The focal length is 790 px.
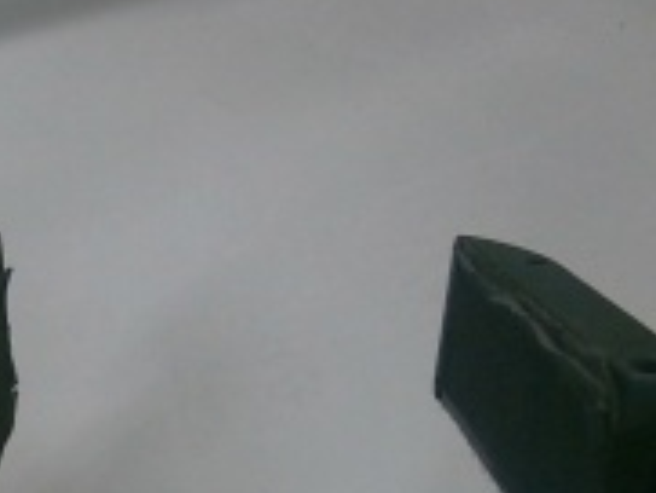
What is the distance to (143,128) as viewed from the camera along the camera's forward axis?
0.666 feet

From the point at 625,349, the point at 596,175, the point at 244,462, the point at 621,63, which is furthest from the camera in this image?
the point at 621,63

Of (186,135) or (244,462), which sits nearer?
(244,462)

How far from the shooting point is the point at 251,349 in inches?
6.74

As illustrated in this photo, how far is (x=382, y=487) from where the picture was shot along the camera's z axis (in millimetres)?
162

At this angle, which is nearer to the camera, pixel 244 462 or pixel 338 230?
pixel 244 462

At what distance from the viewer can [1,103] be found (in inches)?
7.48

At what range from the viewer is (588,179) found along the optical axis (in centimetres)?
26.4

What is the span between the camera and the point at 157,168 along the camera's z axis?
19.6cm

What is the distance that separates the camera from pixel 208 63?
0.758ft

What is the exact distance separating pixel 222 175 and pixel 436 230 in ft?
0.20

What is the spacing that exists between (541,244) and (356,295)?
6.7cm

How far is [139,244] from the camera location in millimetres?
178

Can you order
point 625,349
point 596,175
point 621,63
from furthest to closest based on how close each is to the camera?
point 621,63 → point 596,175 → point 625,349

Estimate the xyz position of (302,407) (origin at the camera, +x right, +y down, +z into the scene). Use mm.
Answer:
(-6, 34, 167)

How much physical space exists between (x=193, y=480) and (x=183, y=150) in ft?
0.30

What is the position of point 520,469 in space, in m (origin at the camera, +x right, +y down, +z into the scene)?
(0.022, 0.026, 0.094)

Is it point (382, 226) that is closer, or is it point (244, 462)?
point (244, 462)

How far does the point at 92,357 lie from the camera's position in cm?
15.4

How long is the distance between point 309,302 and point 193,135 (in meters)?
0.06

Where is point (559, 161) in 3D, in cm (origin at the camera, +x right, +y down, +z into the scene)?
(7.0, -2.6, 26.6)

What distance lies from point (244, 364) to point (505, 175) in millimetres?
117
